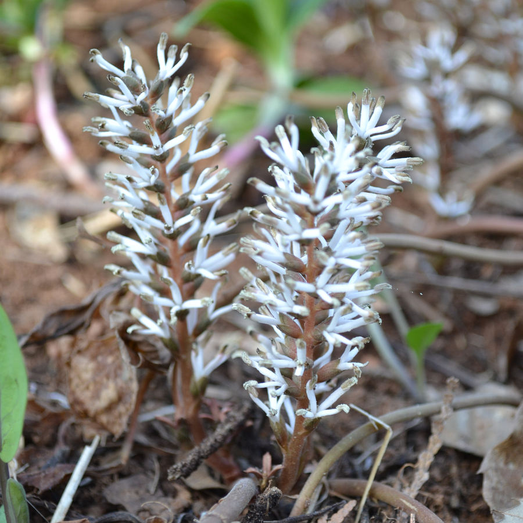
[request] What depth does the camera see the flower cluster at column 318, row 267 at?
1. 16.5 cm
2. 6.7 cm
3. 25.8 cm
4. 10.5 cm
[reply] 1.
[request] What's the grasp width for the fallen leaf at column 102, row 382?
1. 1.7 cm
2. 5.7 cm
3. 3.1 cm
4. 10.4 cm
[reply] 1.
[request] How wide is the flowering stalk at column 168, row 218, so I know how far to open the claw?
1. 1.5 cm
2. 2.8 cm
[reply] 2.
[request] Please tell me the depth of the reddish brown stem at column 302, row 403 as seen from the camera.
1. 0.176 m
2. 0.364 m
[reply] 1.
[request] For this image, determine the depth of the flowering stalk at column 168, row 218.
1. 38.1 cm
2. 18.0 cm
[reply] 2.
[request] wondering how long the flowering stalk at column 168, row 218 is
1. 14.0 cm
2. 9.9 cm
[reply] 2.
